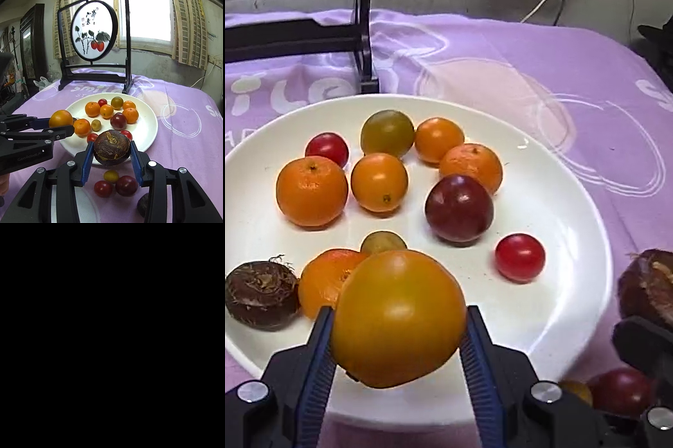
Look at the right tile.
[INFO] real distance the white plate at (564, 306) to the orange-yellow tomato at (397, 317): 15.6 centimeters.
[INFO] camera depth of the dark plum at (458, 209): 22.8 centimeters.
[INFO] the orange-yellow tomato at (397, 317) width: 3.6 centimeters.
